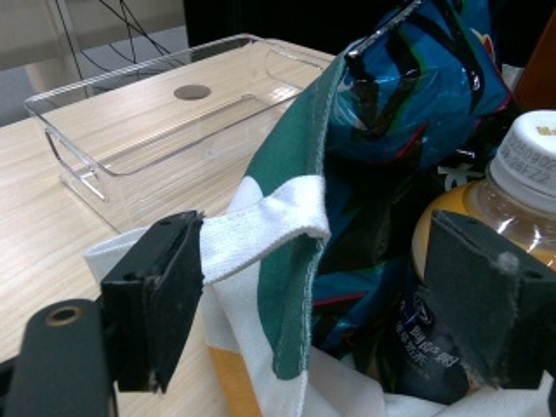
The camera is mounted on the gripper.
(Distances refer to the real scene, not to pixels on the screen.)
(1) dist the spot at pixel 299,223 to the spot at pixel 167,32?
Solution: Around 79.0 inches, point to point.
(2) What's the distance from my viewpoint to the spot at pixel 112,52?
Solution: I'd estimate 76.0 inches.
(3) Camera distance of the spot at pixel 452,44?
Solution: 5.4 inches.
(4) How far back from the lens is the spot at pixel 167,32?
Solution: Close to 72.0 inches.
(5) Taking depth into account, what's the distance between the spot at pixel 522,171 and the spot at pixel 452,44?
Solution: ~2.4 inches
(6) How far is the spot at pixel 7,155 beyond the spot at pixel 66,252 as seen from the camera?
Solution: 3.8 inches, approximately.
